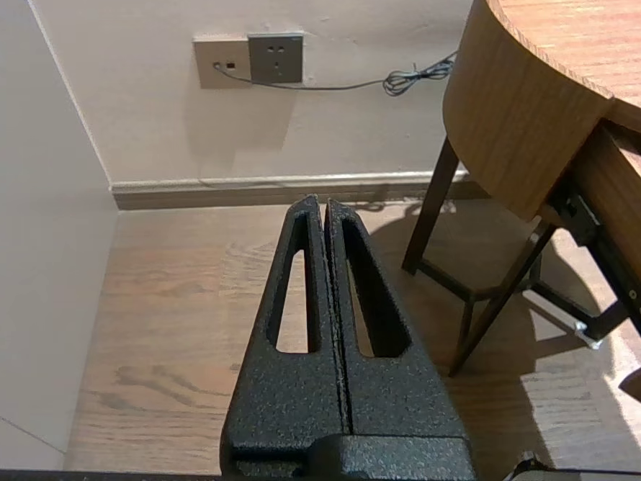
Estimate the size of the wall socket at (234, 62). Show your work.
True span ~ 17.3 cm
Endpoints: (196, 65), (301, 57)
Span in pixels = sqrt((301 - 196)**2 + (65 - 57)**2) = 105 px
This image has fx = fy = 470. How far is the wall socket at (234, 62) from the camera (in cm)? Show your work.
Depth = focal length * true span / span in pixels = 470 * 17.3 / 105 = 77.4 cm
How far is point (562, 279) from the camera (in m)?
0.92
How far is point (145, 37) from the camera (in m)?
0.72
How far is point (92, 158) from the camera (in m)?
0.90
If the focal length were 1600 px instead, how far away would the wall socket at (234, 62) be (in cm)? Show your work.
Depth = focal length * true span / span in pixels = 1600 * 17.3 / 105 = 263.6 cm
